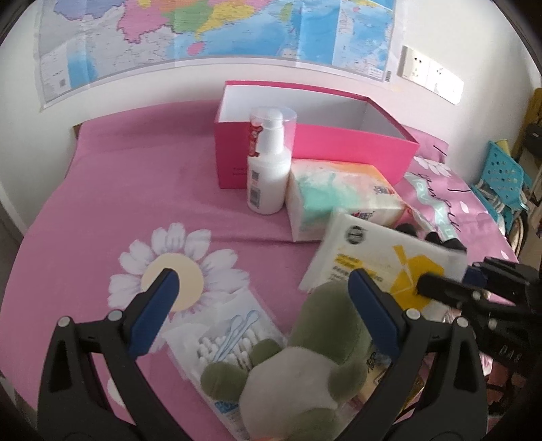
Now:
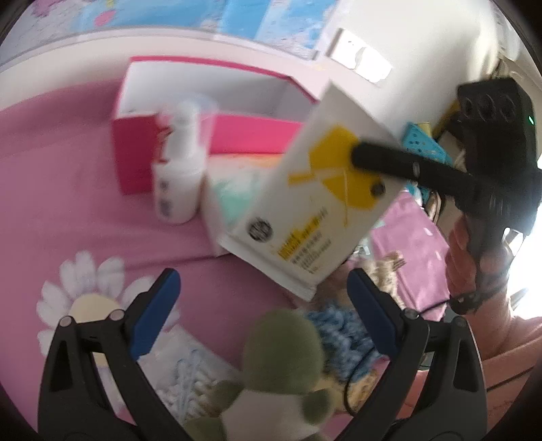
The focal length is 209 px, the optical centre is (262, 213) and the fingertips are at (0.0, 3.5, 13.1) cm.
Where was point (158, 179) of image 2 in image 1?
[250, 171]
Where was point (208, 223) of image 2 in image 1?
[290, 213]
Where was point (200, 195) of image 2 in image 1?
[285, 191]
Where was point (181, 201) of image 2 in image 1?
[268, 191]
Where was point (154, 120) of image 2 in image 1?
[248, 124]
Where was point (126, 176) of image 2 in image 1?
[223, 171]
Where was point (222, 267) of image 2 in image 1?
[298, 251]
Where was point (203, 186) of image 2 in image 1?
[288, 183]
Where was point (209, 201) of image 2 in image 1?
[292, 194]
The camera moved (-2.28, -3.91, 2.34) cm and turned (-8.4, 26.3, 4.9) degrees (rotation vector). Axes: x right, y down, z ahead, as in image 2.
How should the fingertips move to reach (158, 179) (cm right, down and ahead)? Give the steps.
Same point in image 1: (250, 171)
Lens distortion: large, but it has little effect on this depth
Without the rotation = (250, 171) rotated by (8.4, -26.3, -4.9) degrees = (134, 134)
Parallax in y = 134 - 179 = -45 px
Pixels from centre = 134 - 213 = -79 px
Depth = (focal length · move down - pixels from centre · move ahead) / parallax = (209 · (-3.91) - (-79) · 2.34) / (-45) = (-817.19 - (-184.86)) / (-45) = -632.33 / (-45) = 14.1 cm
Right of the camera ≈ -7.8 cm
Down from the camera ≈ -2.5 cm
Offset = (right, down, depth) - fingertips = (-7.8, -2.5, 14.1) - (0.0, 3.5, 13.1) = (-7.8, -6.0, 1.0) cm
Is that point where the fingertips would close? no
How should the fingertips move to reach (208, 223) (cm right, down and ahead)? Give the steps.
Same point in image 1: (290, 213)
Lens distortion: small
Without the rotation = (290, 213) rotated by (8.4, -26.3, -4.9) degrees = (190, 183)
Parallax in y = 183 - 223 = -40 px
Pixels from centre = 183 - 213 = -30 px
Depth = (focal length · move down - pixels from centre · move ahead) / parallax = (209 · (-3.91) - (-30) · 2.34) / (-40) = (-817.19 - (-70.2)) / (-40) = -746.99 / (-40) = 18.7 cm
Right of the camera ≈ -5.0 cm
Down from the camera ≈ 0.9 cm
Offset = (right, down, depth) - fingertips = (-5.0, 0.9, 18.7) - (0.0, 3.5, 13.1) = (-5.0, -2.6, 5.6) cm
Is that point where the fingertips would close? no
